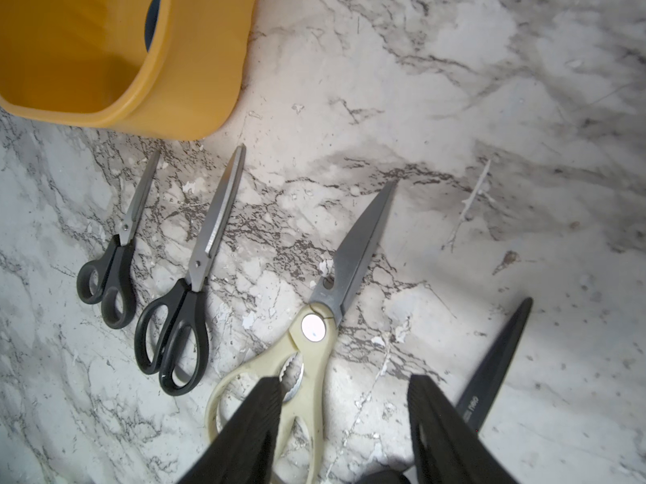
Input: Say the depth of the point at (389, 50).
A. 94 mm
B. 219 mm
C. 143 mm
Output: C
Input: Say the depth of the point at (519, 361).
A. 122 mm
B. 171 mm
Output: A
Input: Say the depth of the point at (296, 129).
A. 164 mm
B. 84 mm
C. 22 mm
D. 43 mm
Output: A
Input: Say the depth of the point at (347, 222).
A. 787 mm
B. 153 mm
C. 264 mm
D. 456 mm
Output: B
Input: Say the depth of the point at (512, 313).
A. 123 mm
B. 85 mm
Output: A
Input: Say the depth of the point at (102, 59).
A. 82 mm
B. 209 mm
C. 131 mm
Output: B
